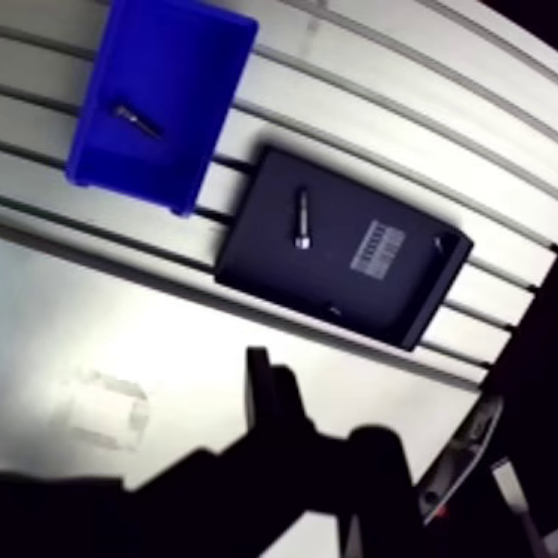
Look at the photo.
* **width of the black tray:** 13.1 cm.
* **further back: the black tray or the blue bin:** The black tray.
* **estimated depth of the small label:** 50.6 cm.
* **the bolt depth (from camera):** 48.4 cm.
